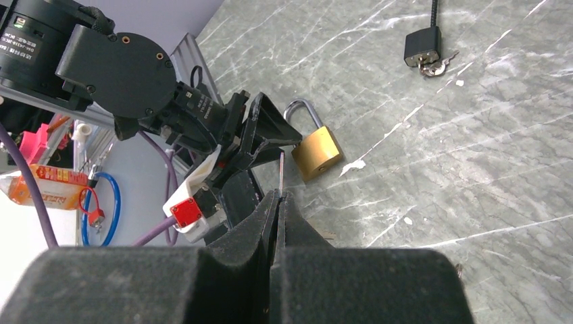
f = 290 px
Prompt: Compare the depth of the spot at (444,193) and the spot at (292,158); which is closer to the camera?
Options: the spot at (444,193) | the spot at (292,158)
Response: the spot at (444,193)

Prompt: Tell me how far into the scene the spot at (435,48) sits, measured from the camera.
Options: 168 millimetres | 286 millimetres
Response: 286 millimetres

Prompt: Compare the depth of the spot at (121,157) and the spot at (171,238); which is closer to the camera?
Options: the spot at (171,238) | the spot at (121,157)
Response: the spot at (171,238)

